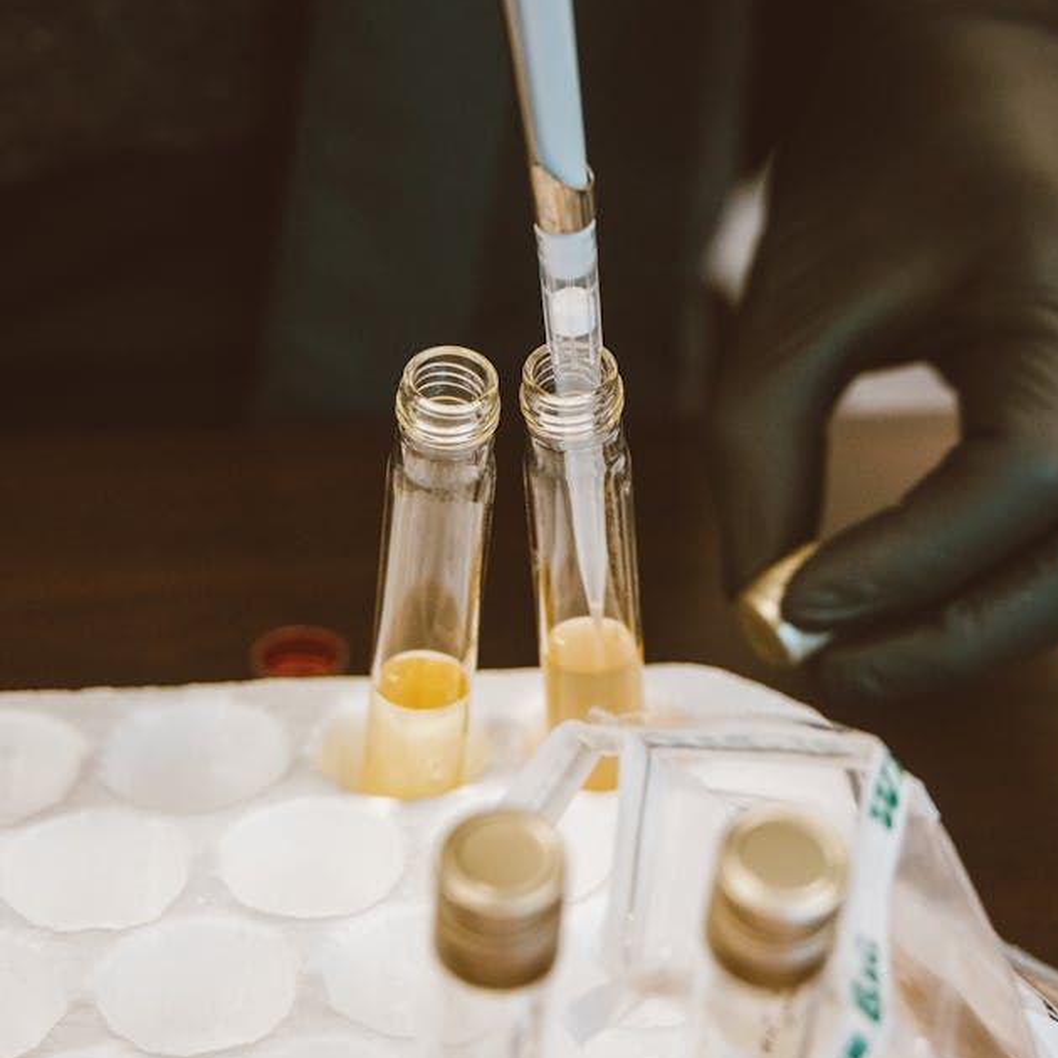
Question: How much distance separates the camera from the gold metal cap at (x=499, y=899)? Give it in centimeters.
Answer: 26.9 cm

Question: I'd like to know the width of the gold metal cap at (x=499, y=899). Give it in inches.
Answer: 0.6 in

